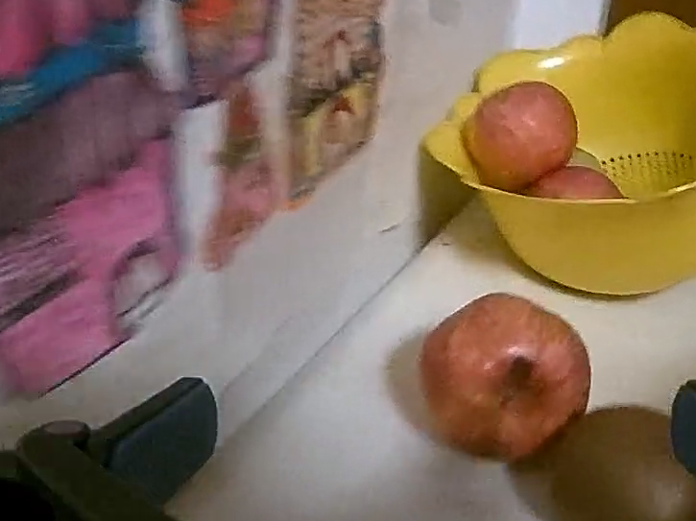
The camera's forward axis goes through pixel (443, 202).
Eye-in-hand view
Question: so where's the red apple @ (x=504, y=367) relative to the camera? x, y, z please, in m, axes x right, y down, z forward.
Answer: [0.022, 0.054, 0.246]

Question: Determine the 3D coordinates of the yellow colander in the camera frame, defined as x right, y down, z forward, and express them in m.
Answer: [0.165, -0.066, 0.461]

